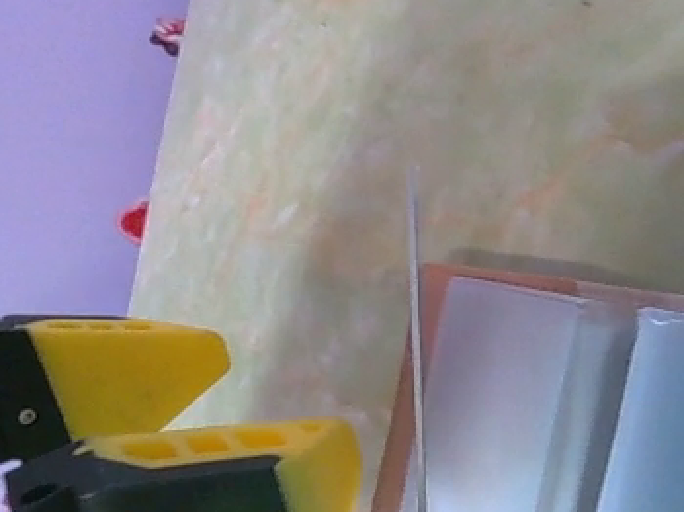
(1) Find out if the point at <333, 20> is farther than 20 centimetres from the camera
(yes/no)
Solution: Yes.
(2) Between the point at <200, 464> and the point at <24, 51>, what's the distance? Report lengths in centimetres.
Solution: Somewhere around 61.4 centimetres.
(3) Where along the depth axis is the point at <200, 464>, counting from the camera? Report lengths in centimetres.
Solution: Around 14.7 centimetres.
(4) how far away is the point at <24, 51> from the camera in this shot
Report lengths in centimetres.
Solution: The point at <24, 51> sits about 67.2 centimetres away.
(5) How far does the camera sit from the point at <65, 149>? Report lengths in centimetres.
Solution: The depth is 68.0 centimetres.
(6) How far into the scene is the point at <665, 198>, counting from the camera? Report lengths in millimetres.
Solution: 154 millimetres or so.
